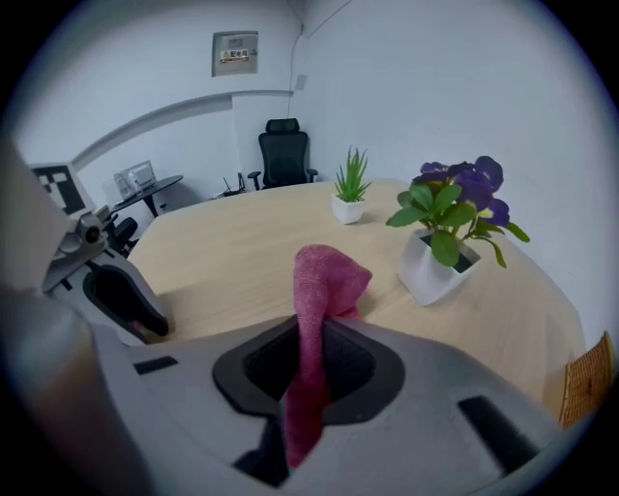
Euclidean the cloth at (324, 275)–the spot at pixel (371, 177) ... 99 cm.
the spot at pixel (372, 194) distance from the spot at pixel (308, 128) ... 151 cm.
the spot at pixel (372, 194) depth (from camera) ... 43 cm.
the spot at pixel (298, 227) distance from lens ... 27 cm.
